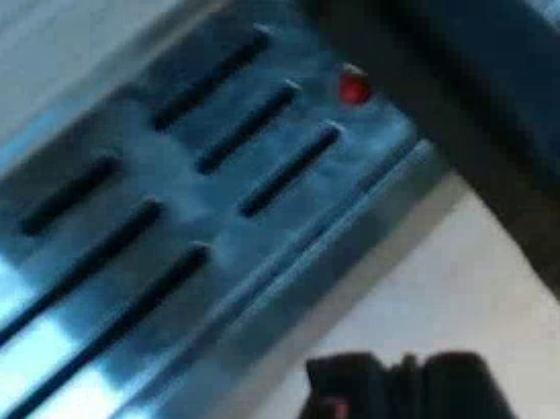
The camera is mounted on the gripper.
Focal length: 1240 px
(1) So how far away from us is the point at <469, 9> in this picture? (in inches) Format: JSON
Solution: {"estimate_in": 7.0}
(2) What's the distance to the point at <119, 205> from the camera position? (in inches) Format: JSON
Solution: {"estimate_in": 11.9}
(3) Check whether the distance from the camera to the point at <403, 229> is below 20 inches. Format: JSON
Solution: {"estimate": true}
